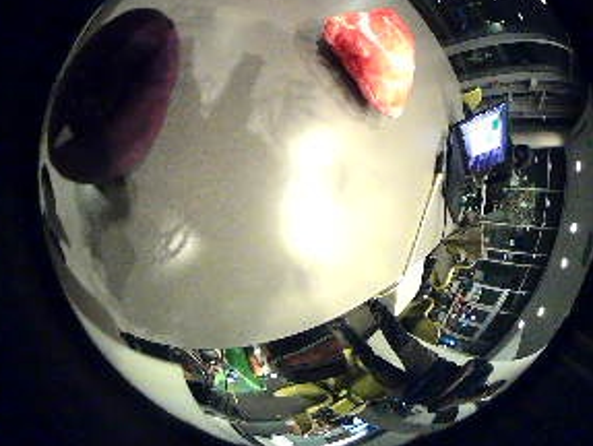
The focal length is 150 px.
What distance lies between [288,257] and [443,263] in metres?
3.44

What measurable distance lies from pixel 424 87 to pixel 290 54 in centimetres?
34.4

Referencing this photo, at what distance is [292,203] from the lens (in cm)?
12.6

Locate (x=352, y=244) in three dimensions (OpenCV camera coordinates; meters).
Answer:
(0.062, 0.027, 0.172)

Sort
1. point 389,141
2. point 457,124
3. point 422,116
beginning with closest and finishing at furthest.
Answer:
point 389,141 < point 422,116 < point 457,124

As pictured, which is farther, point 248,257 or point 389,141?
point 389,141

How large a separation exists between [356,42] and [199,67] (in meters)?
0.12

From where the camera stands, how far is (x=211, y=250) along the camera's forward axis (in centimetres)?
11.1

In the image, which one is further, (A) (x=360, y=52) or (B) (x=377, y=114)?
(B) (x=377, y=114)

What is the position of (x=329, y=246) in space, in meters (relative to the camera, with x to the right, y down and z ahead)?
(0.032, 0.025, 0.157)

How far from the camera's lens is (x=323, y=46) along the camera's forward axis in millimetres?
86

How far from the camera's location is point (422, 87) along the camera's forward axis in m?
0.17

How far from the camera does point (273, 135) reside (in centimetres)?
10.3

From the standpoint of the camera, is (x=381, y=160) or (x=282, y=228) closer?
(x=282, y=228)

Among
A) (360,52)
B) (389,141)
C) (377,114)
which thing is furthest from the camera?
(389,141)

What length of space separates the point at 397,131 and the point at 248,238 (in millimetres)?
228

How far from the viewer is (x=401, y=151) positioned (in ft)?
0.58

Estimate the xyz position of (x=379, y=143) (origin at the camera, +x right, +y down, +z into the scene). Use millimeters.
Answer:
(99, -91, 151)

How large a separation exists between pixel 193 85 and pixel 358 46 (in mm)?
129

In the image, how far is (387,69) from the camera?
67mm

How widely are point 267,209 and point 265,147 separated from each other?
46 mm

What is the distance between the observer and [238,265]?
12.3 centimetres

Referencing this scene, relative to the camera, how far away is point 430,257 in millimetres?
1939
